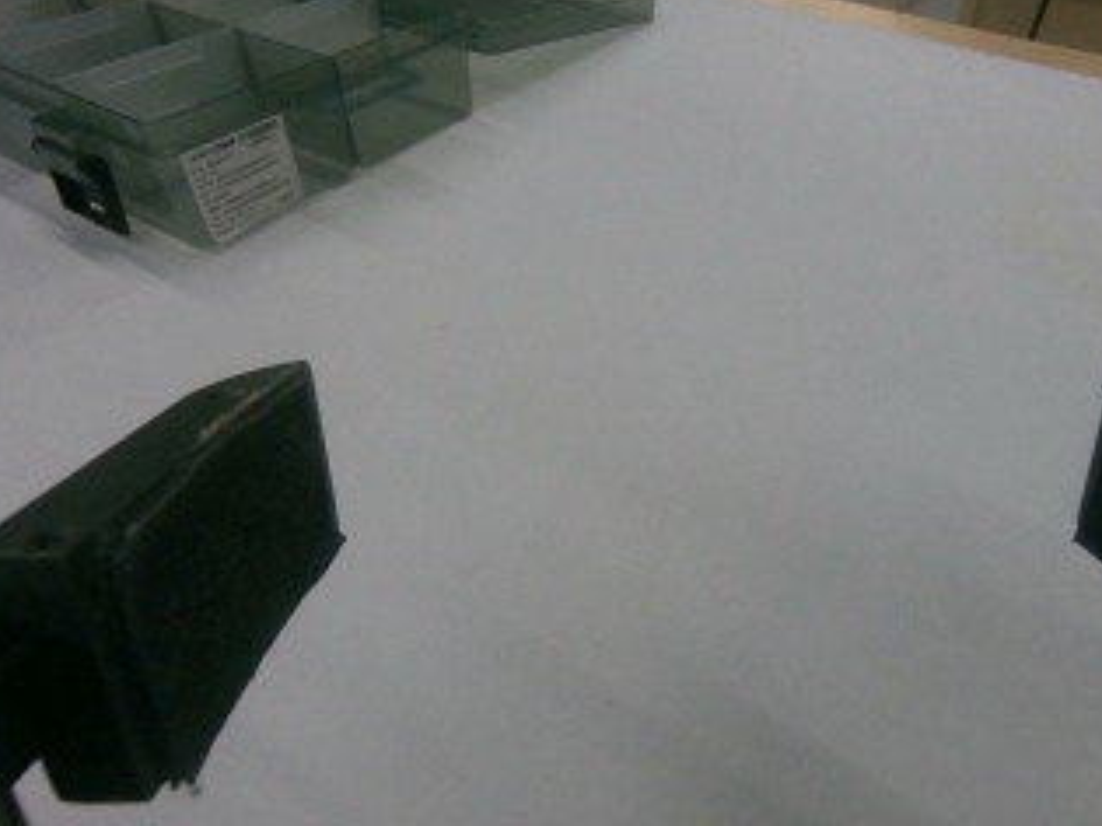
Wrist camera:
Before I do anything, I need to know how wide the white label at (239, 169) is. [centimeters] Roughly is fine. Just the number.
3

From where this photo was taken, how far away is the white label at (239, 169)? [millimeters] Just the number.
228

